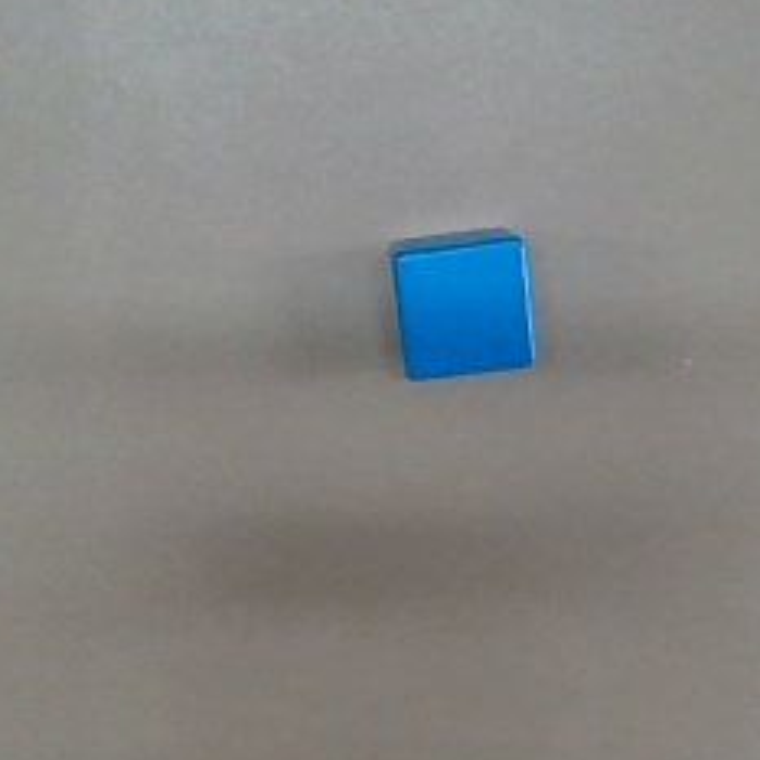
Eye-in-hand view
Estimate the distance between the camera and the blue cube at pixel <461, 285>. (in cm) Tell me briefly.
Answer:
Around 47.5 cm.
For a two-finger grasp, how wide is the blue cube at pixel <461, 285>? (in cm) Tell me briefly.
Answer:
Something like 4.9 cm.
